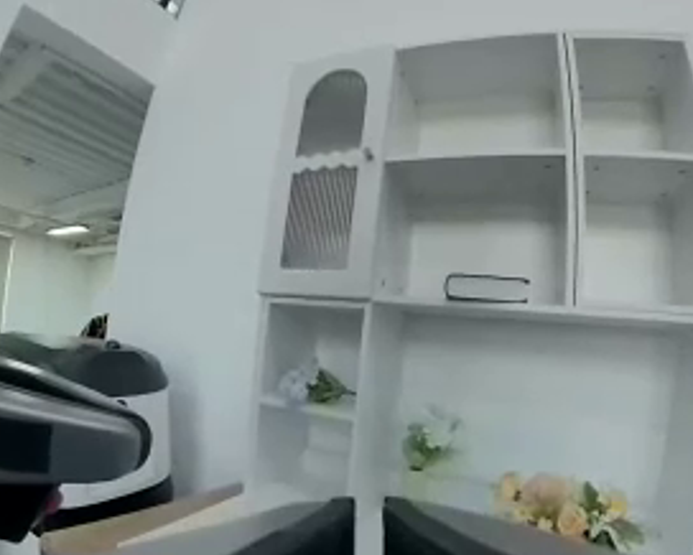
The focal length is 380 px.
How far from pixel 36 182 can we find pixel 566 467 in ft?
18.091

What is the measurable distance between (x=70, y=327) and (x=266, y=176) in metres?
6.042

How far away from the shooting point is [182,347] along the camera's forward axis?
1422 mm

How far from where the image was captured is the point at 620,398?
77.0 centimetres

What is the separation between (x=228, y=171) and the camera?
146.6cm

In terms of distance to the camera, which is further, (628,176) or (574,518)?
(628,176)

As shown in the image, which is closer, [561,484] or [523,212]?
[561,484]

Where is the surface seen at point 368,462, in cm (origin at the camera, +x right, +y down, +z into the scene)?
(4.8, 43.2, 83.6)

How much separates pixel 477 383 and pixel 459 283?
345 millimetres

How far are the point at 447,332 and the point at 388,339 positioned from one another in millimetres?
173

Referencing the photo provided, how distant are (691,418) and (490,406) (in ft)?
1.543

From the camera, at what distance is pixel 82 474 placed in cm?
12.0

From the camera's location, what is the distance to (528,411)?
2.824 feet

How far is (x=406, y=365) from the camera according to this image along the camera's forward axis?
101.9 centimetres

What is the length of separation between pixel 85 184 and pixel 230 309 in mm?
3938

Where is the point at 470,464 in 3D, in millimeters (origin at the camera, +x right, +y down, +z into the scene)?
(318, 483, 893)

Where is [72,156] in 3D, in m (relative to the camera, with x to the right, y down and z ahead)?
(-2.673, -1.217, 3.306)

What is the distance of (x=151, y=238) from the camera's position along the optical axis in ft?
5.354

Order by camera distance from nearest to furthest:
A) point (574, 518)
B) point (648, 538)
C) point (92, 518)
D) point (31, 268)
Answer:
point (574, 518)
point (648, 538)
point (92, 518)
point (31, 268)

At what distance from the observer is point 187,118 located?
1.682 metres

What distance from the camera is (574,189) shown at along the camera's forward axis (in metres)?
0.683

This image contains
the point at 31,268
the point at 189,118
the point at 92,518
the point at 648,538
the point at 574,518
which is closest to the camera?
the point at 574,518

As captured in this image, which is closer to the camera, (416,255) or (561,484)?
(561,484)
